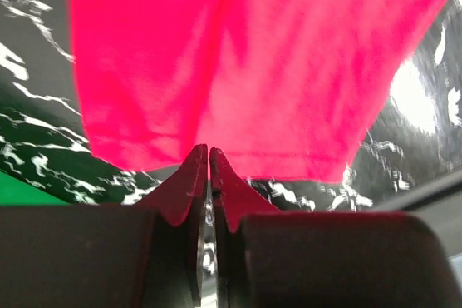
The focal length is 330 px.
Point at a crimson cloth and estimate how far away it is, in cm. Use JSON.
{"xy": [251, 33], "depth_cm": 17.6}
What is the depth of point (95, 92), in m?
0.196
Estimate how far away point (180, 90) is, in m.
0.199
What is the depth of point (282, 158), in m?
0.231
